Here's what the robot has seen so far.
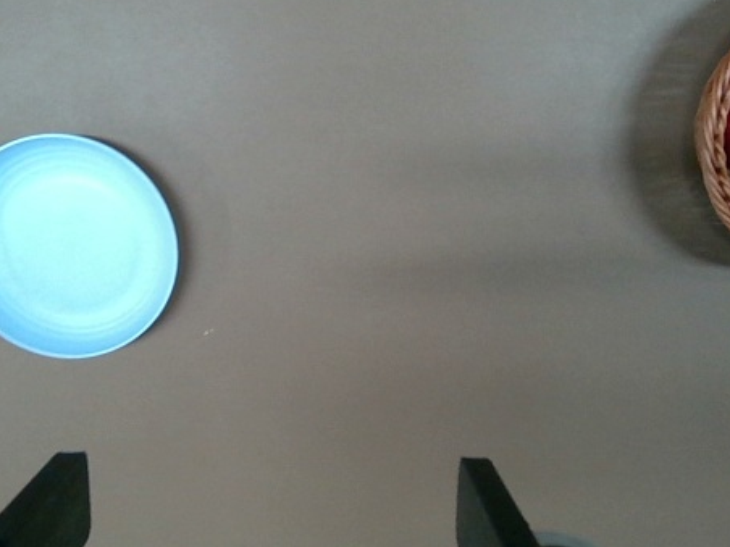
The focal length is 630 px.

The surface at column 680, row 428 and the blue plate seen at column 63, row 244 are 61.5 cm apart.
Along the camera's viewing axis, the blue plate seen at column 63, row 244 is 54.0 cm out.
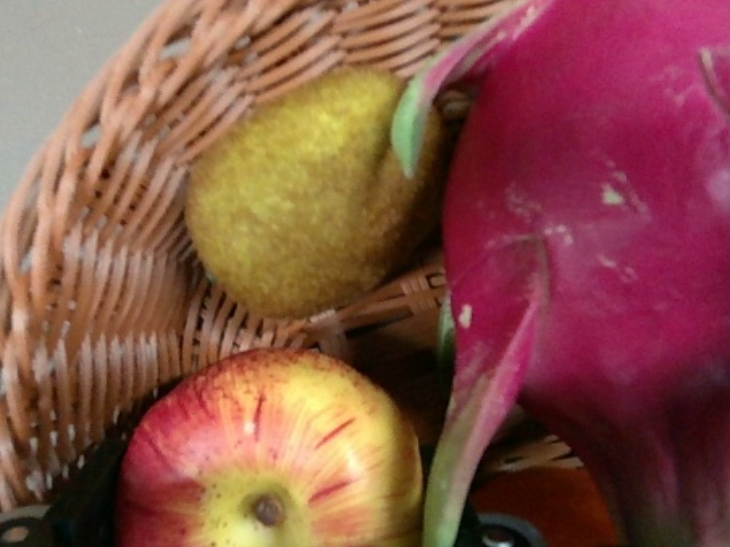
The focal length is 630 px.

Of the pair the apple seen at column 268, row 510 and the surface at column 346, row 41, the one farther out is the surface at column 346, row 41.
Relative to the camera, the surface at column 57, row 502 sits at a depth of 12.2 cm.
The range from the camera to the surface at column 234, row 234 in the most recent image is 13.4 cm.
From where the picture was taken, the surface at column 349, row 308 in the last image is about 18.9 cm away.
